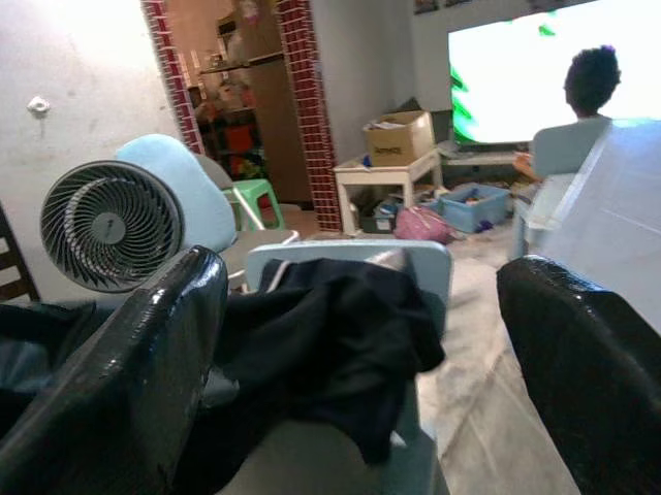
the person at pixel 578,114 → the spot at 398,268 length - 1116 mm
the person at pixel 578,114 distance from lens - 1352 mm
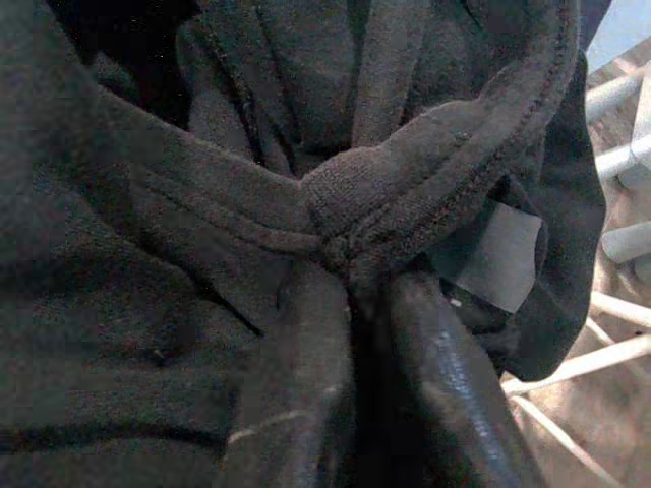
the black knitted garment at pixel 336,192 → the spot at 93,169 length - 44 mm
the black knitted garment at pixel 336,192 distance from lens - 79 mm
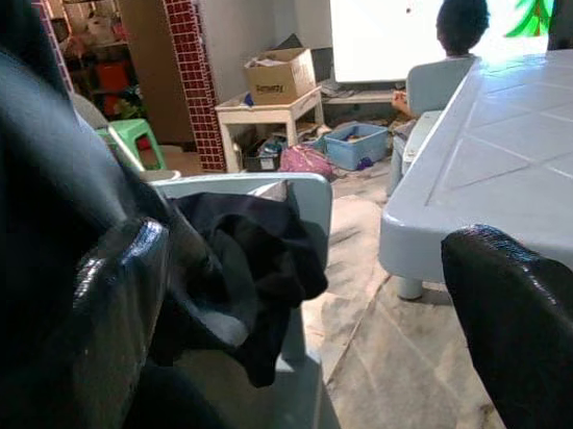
the spot at 554,135 → the spot at 390,303 length - 949 mm
the spot at 101,307 distance from lens - 66 mm
